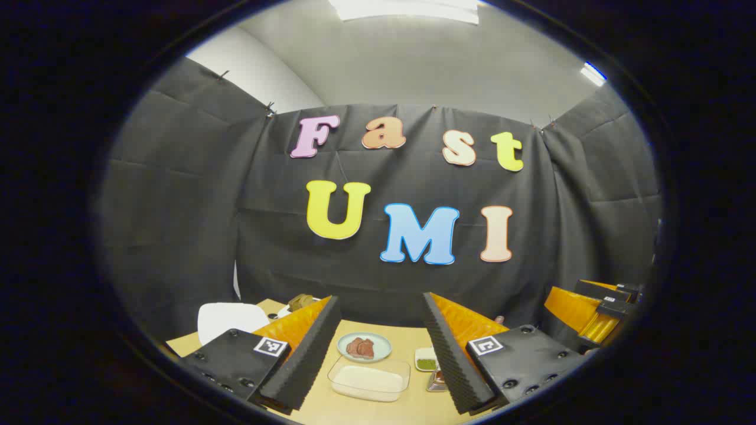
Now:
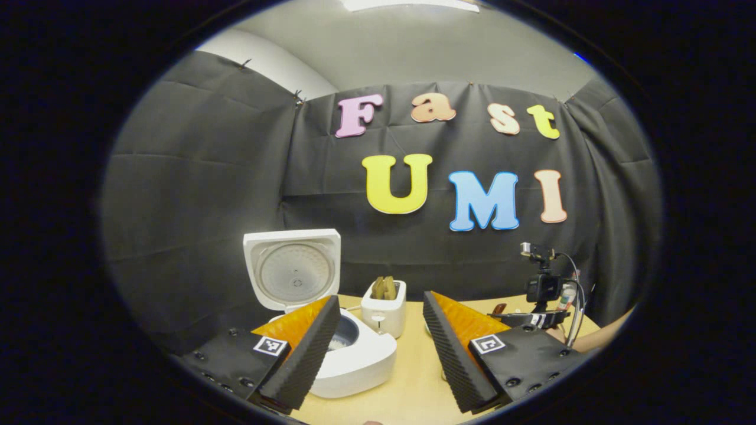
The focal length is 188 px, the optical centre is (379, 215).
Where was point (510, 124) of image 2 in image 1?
[465, 154]
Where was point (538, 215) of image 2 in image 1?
[478, 253]
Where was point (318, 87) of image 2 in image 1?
[297, 99]
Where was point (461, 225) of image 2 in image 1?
[391, 256]
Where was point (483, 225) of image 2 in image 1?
[414, 259]
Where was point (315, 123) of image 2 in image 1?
[277, 139]
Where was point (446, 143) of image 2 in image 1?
[389, 172]
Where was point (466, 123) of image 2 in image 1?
[415, 151]
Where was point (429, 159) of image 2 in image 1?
[367, 189]
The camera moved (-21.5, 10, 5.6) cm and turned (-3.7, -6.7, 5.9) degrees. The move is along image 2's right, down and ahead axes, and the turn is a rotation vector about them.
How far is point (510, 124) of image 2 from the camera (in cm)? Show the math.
Same point in image 1: (465, 154)
Lens distortion: too large to triangulate
Depth ≈ 75.4 cm
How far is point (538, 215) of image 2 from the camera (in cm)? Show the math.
Same point in image 1: (478, 253)
Lens distortion: too large to triangulate
Depth ≈ 73.5 cm
